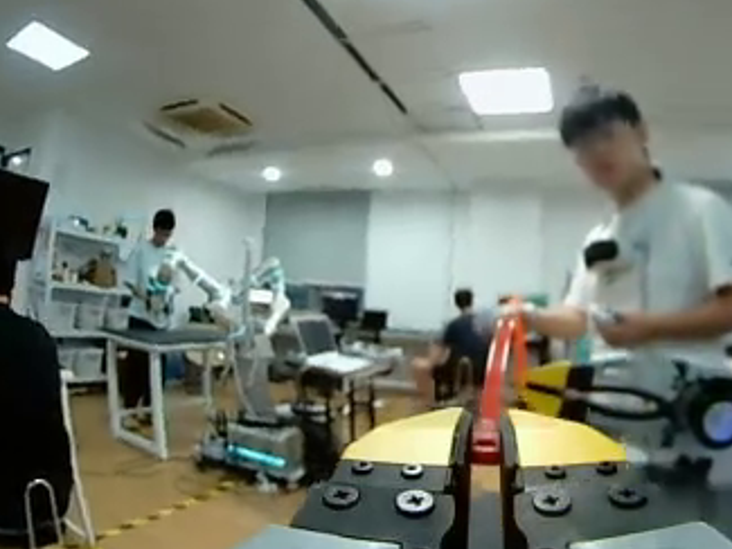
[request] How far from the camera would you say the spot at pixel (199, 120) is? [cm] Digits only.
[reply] 407.0
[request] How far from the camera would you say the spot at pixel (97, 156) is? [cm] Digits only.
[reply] 441.4
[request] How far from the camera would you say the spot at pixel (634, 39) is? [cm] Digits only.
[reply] 219.5
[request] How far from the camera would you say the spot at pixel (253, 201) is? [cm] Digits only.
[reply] 650.0
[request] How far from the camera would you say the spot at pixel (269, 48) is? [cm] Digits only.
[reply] 279.7
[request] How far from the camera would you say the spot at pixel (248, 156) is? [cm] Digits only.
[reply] 487.2
